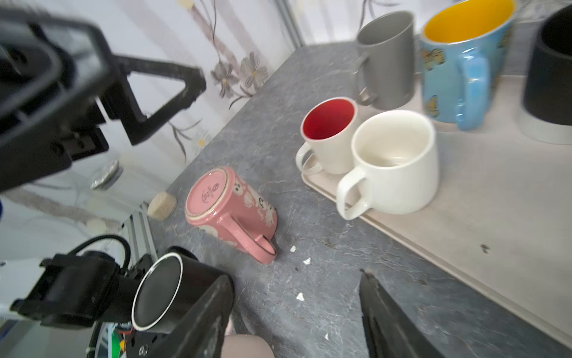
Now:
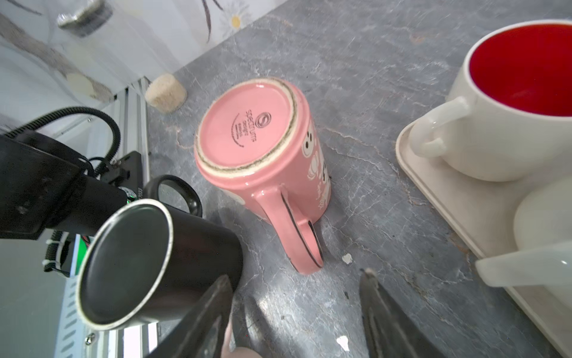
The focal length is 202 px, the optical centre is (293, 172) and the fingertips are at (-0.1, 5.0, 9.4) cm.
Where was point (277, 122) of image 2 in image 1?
[221, 185]
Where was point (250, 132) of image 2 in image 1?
[210, 195]
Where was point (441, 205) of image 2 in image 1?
[331, 196]
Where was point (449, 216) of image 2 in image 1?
[336, 199]
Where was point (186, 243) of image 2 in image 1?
[192, 268]
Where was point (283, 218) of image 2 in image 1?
[239, 231]
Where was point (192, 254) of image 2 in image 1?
[197, 280]
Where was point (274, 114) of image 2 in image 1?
[219, 182]
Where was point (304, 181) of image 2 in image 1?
[245, 209]
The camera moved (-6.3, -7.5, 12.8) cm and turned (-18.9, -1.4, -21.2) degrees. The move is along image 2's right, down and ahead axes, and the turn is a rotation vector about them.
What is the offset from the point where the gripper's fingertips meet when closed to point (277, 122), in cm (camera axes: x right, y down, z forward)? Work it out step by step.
Same point in image 1: (221, 185)
Lens distortion: small
Corrected for the turn = (221, 185) rotated by (18.9, 1.4, 21.2) degrees = (235, 91)
Shift in x = 235 − 277 = -42 px
Pixels from centre = 235 − 293 = -58 px
Depth = (focal length × move right − pixels from centre × move ahead) ÷ shift = (202 × (-6.3) − (-58) × 12.8) ÷ (-42) = (-1272.6 − (-742.4)) ÷ (-42) = -530.2 ÷ (-42) = 12.6 cm
Right of the camera ≈ -1.0 cm
Down from the camera ≈ -2.9 cm
From the fingertips = (right, down, depth) − fingertips = (-1.0, -2.9, 12.6) − (-0.1, 5.0, 9.4) = (-0.9, -7.9, 3.2) cm
Would closing now pinch that exact spot? no
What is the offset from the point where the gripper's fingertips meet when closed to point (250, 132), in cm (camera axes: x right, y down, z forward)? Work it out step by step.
Same point in image 1: (210, 195)
Lens distortion: small, but non-square pixels can throw off triangulation
Depth by eye ≈ 13.3 cm
Right of the camera = (x − centre x) × depth ÷ focal length = (250 − 293) × 13.3 ÷ 202 = -2.8 cm
Down from the camera = (y − centre y) × depth ÷ focal length = (132 − 172) × 13.3 ÷ 202 = -2.6 cm
From the fingertips = (right, down, depth) − fingertips = (-2.8, -2.6, 13.3) − (-0.1, 5.0, 9.4) = (-2.7, -7.6, 3.9) cm
Would closing now pinch that exact spot? no
